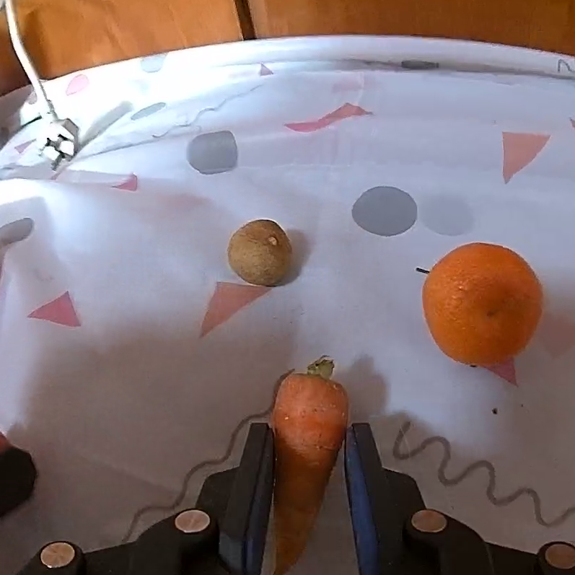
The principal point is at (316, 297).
Q1. in camera coordinates (x right, y down, z forward), what is the position of the carrot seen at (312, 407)? use cm.
A1. [0.1, 2.4, 11.6]

